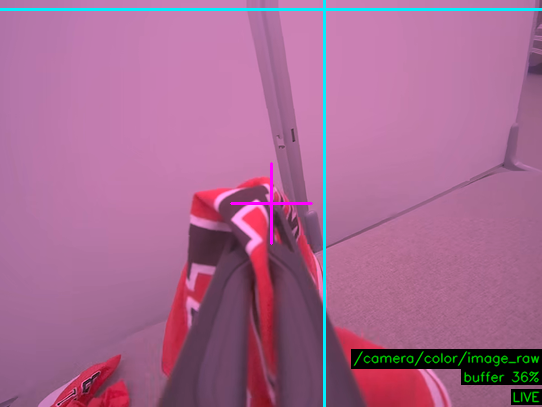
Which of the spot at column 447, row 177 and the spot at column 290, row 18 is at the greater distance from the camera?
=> the spot at column 447, row 177
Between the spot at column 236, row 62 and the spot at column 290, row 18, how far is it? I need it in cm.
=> 13.2 cm
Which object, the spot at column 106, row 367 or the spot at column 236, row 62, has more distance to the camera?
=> the spot at column 236, row 62
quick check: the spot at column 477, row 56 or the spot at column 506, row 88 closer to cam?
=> the spot at column 477, row 56
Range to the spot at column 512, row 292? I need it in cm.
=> 35.1 cm
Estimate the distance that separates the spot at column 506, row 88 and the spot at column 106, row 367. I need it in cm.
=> 126.7 cm
